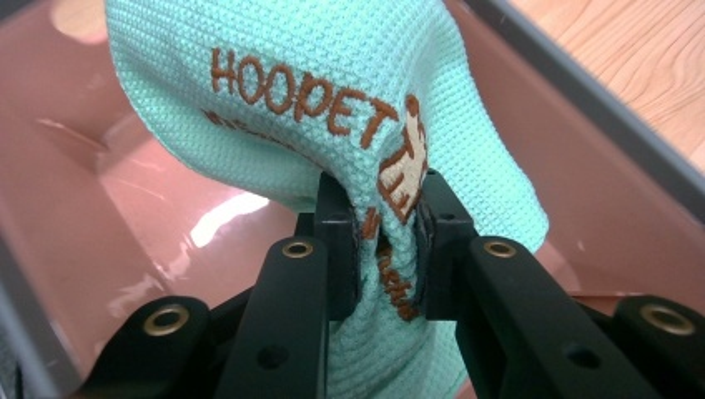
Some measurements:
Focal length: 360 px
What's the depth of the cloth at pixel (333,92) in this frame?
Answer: 8.1cm
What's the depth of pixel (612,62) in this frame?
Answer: 22.6cm
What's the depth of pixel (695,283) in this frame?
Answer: 19.3cm
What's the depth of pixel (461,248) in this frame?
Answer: 8.1cm
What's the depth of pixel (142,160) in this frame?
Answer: 21.3cm
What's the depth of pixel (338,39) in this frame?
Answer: 8.0cm
